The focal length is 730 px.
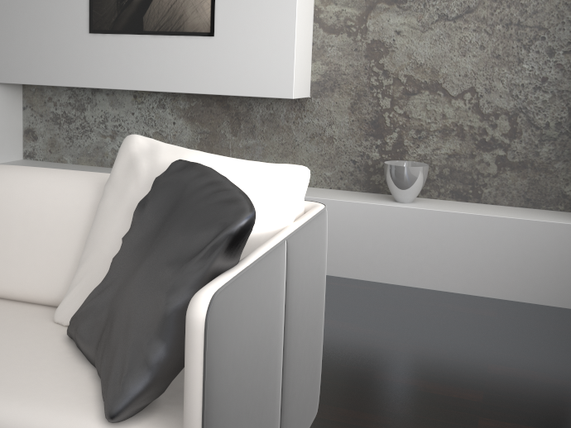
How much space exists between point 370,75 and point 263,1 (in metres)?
0.67

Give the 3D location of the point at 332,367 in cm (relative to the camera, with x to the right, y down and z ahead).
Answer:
(16, 53, 260)

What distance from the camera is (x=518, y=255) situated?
3365 millimetres

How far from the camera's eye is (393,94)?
369 centimetres

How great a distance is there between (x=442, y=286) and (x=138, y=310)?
2310mm

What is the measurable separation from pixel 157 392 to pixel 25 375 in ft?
1.12

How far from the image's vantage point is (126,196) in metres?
1.85

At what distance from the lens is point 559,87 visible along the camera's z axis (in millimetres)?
3431

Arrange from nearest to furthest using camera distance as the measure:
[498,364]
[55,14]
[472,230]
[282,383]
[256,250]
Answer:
[256,250] < [282,383] < [498,364] < [472,230] < [55,14]

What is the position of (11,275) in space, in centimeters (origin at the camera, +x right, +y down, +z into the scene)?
(-75, 17, 200)

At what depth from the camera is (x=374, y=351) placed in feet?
9.02

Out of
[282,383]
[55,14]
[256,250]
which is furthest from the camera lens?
[55,14]

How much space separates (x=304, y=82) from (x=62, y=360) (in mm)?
2401

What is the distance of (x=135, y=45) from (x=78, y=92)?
683 mm

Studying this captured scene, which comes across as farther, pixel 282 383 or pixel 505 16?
pixel 505 16

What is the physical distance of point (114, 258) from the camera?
1.74 m

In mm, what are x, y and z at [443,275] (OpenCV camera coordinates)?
(744, 288, 3496)

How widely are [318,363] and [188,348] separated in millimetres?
868

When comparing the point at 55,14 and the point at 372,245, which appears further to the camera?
the point at 55,14

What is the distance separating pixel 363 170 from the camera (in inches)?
150

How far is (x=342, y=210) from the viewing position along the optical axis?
3.60 metres

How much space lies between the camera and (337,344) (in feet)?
9.18
